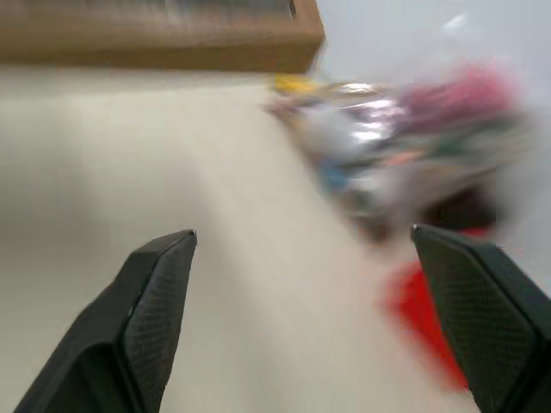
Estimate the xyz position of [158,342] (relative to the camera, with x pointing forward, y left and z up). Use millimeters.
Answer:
(72, 24, -29)

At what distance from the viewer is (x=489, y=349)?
2.68 inches

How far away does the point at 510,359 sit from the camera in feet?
0.205

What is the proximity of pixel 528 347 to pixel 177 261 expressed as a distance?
0.074 metres

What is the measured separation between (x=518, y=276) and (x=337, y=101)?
0.398 metres

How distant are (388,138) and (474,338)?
1.182ft

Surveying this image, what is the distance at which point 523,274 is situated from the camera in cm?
6.8

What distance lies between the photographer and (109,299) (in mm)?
63

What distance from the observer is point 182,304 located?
91mm

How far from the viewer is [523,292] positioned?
0.208 feet

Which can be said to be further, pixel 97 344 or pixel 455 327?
pixel 455 327

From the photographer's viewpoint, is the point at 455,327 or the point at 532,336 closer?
the point at 532,336

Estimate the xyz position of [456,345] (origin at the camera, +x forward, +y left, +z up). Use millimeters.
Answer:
(80, -44, -33)

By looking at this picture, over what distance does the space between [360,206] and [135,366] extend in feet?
1.146

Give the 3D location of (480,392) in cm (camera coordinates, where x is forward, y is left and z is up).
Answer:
(7.1, -4.5, -4.0)

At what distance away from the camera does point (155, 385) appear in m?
0.070

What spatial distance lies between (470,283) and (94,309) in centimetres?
7.7

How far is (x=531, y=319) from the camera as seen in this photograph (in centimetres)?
5.9

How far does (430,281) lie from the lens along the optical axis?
9.3 centimetres

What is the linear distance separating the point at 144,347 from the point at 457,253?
0.233 feet
